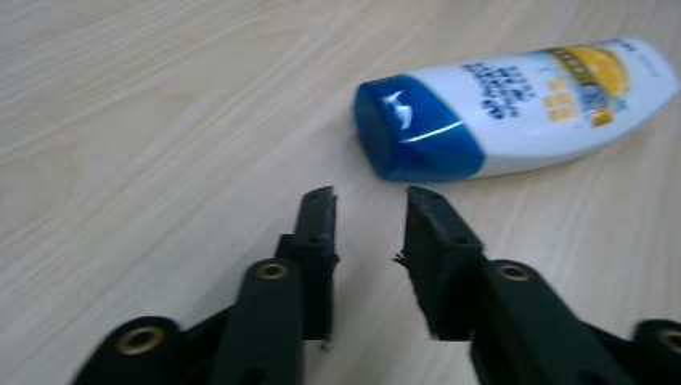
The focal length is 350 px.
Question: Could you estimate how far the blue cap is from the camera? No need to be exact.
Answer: about 14 cm

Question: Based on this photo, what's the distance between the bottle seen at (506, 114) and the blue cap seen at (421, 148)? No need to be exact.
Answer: about 4 cm

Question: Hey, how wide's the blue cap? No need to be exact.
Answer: about 5 cm

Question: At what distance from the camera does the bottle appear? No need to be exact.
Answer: about 15 cm

